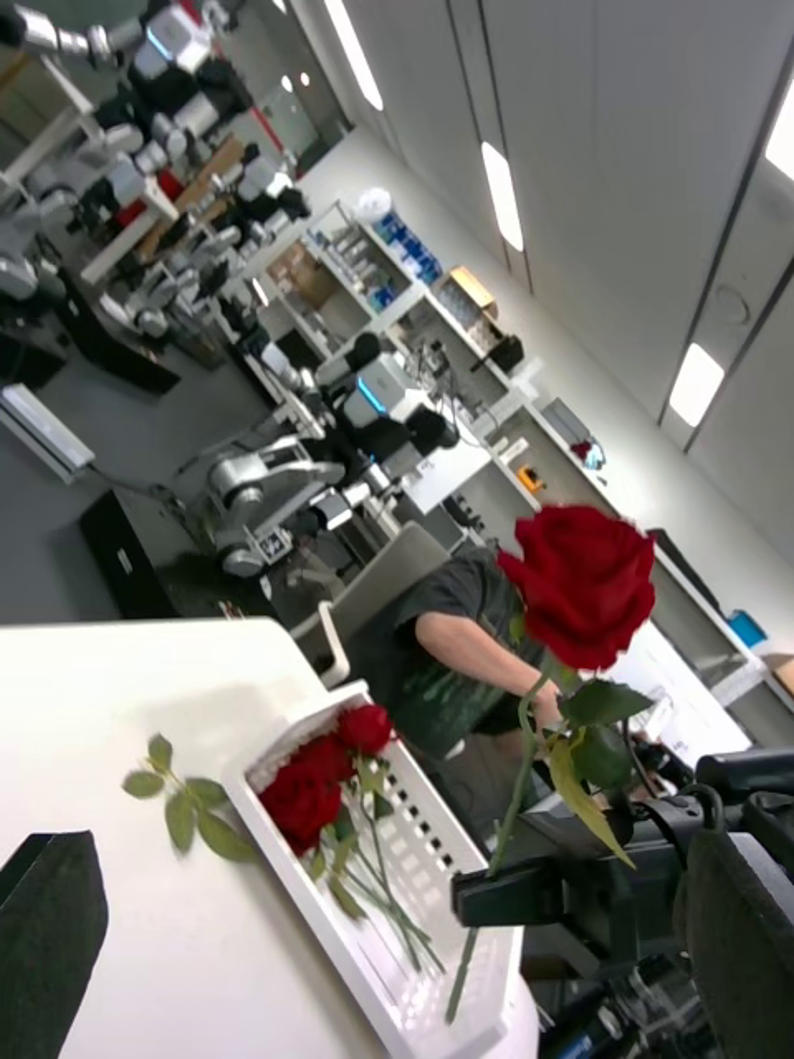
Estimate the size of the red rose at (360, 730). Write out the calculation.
Actual size ≈ 6.8 cm
Endpoints: (338, 730), (391, 730)
Size in pixels = 391 − 338 = 53 px
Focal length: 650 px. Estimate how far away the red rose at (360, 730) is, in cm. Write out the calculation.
Distance from the camera = focal length × actual size / size in pixels = 650 × 6.8 / 53 = 83.4 cm
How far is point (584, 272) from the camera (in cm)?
466.1
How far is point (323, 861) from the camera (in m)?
0.701
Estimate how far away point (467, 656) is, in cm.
121.4
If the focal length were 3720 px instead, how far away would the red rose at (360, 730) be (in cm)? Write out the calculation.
Distance from the camera = focal length × actual size / size in pixels = 3720 × 6.8 / 53 = 477.3 cm
